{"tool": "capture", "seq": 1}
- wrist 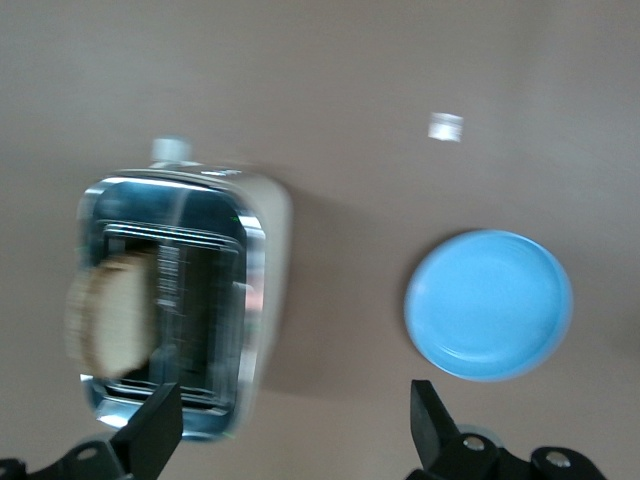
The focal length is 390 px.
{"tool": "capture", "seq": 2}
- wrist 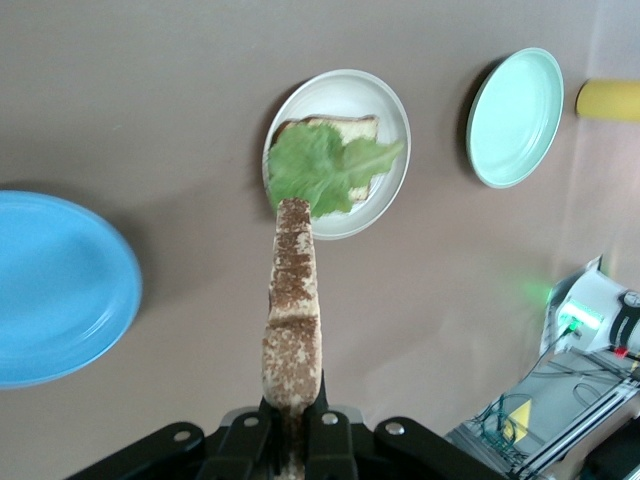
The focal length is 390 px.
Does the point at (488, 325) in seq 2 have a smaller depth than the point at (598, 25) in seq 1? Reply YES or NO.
NO
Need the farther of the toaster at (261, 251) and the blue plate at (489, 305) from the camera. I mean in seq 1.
the blue plate
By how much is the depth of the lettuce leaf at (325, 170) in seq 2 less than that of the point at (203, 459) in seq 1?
12.8 cm
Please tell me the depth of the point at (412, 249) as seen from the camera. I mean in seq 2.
61.1 cm
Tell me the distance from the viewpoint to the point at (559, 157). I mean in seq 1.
46.1 cm
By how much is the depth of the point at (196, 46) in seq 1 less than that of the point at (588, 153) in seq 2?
29.3 cm
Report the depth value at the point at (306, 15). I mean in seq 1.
43.7 cm
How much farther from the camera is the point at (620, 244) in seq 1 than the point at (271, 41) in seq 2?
8.3 cm
